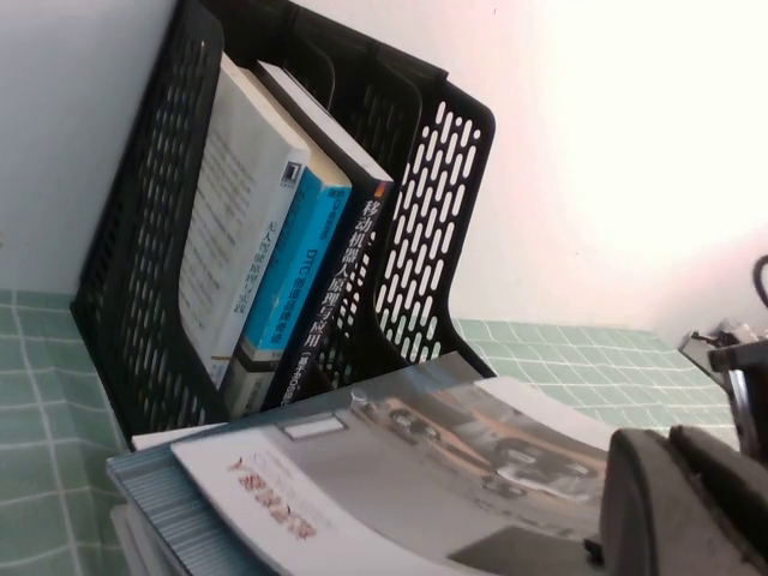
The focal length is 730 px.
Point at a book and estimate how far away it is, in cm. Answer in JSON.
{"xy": [255, 156], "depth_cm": 38.6}
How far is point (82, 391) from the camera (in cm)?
52.5
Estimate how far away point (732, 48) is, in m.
0.804
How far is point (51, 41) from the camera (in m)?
0.490
